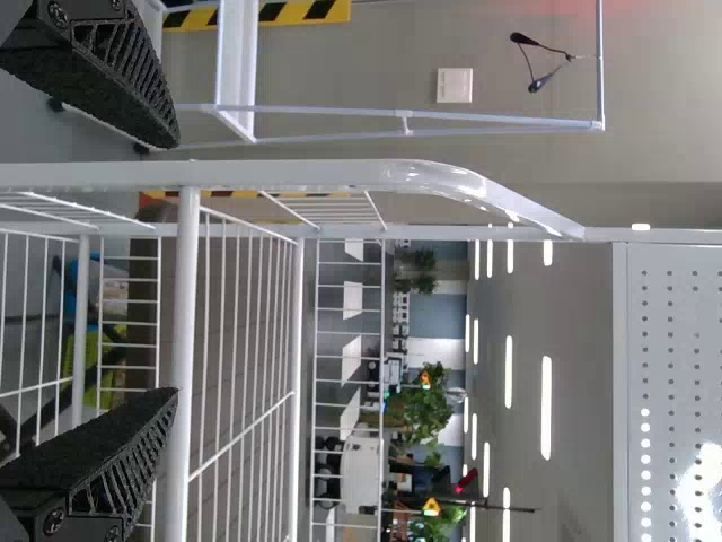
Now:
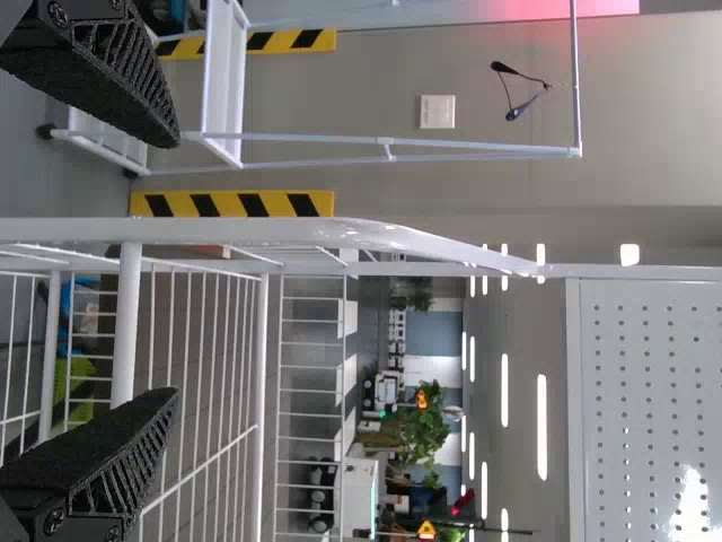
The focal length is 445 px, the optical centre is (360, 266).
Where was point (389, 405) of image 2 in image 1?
[393, 387]
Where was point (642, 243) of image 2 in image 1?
[653, 222]
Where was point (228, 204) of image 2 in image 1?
hidden
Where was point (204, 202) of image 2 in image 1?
hidden
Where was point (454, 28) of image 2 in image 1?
out of view
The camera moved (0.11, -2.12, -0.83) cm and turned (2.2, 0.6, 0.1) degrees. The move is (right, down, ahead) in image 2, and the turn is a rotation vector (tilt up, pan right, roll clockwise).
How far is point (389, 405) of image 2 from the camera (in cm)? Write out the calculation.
Same point in image 1: (393, 387)
Lens distortion: small
Corrected for the turn = (393, 387) rotated by (-2.2, -0.6, -0.1) degrees = (389, 405)
Disparity in x = 389 - 389 = 0 px, too small to triangulate
Depth: about 923.2 cm
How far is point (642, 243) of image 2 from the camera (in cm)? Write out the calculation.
Same point in image 1: (653, 222)
Lens distortion: small
Corrected for the turn = (653, 222) rotated by (-2.2, -0.6, -0.1) degrees = (645, 239)
Disparity in y = 239 - 243 = -4 px, too small to triangulate
Depth: about 202.9 cm
